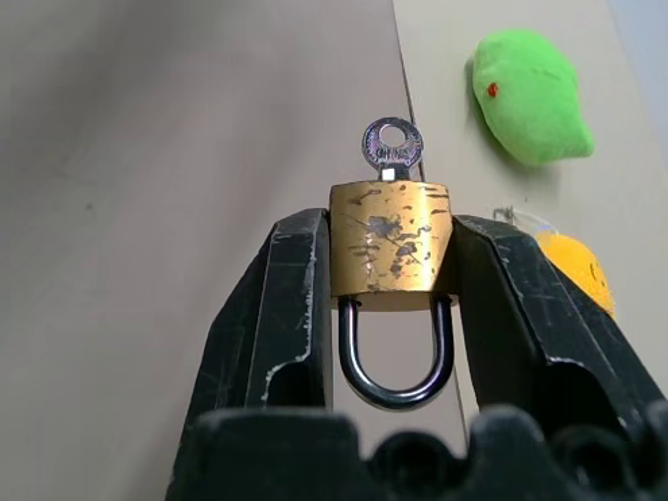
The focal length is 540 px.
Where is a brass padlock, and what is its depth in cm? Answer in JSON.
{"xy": [390, 223], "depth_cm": 9.5}
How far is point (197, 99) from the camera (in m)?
0.22
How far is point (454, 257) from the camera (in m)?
0.10
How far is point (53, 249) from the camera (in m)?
0.17
